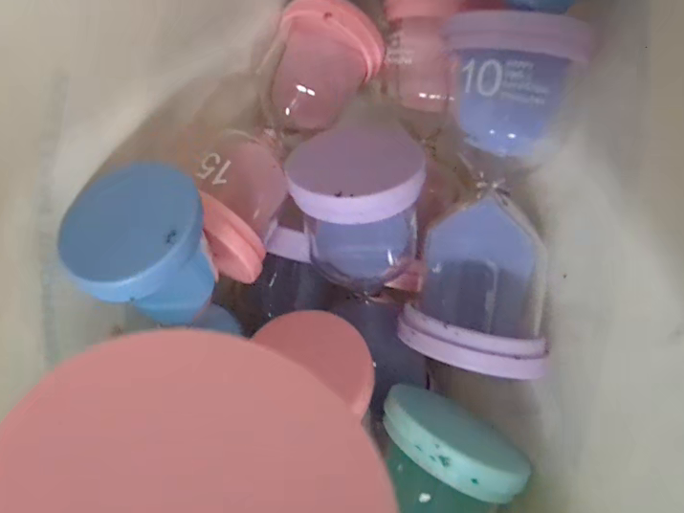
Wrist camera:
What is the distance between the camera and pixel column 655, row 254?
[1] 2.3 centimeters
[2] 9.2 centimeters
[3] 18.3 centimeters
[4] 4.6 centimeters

[3] 18.3 centimeters

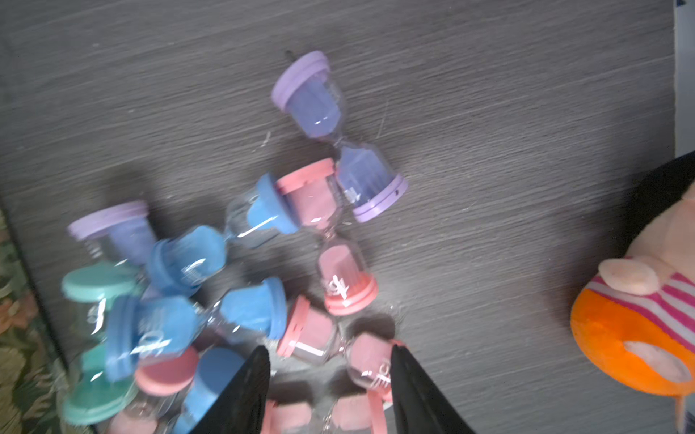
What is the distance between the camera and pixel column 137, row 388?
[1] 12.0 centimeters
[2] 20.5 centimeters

[2] 20.5 centimeters

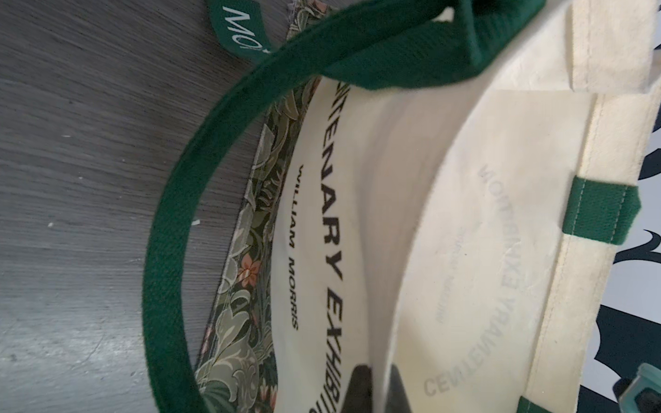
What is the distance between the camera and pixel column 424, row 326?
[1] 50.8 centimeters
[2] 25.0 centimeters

[2] 25.0 centimeters

